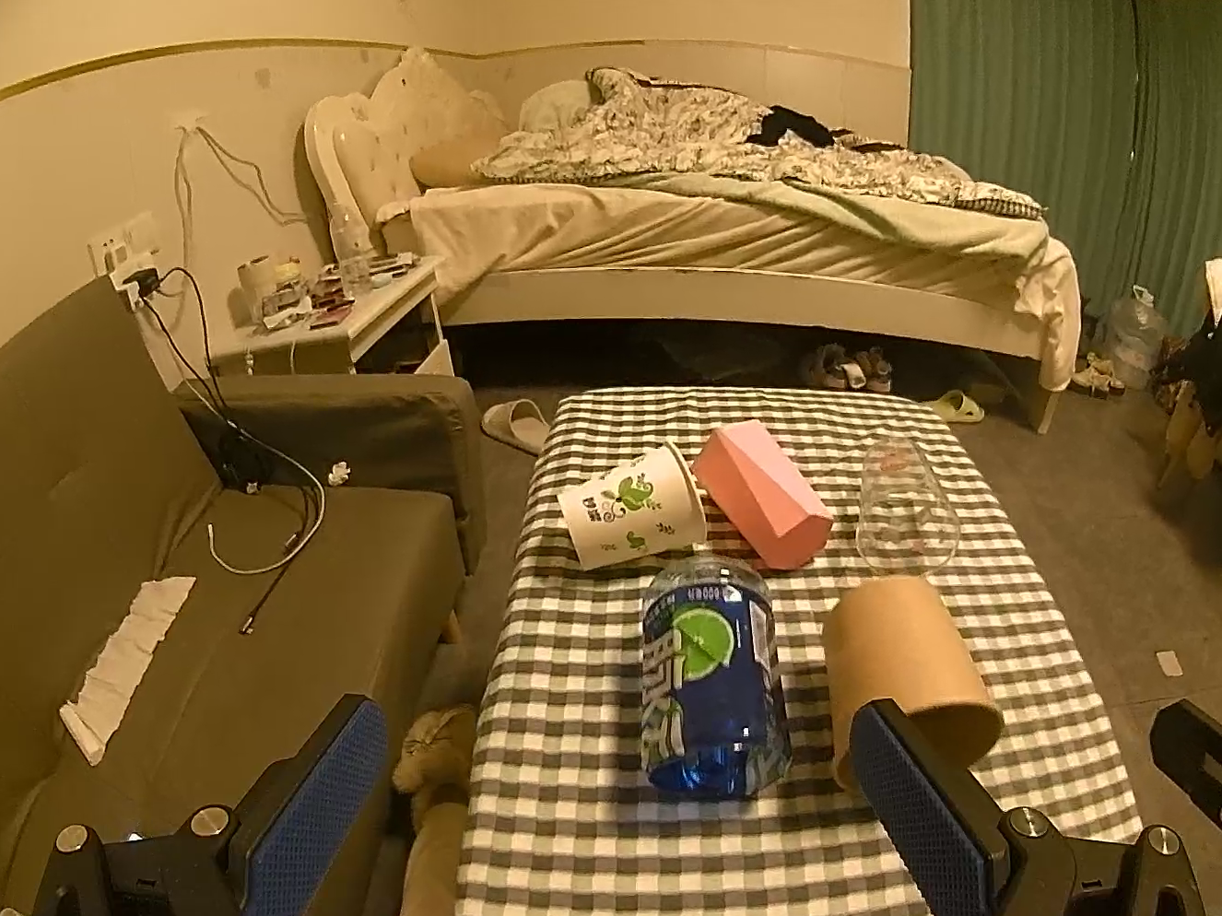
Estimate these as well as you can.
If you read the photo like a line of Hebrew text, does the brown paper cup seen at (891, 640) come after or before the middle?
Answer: before
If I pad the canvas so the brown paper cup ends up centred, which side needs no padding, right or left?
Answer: left
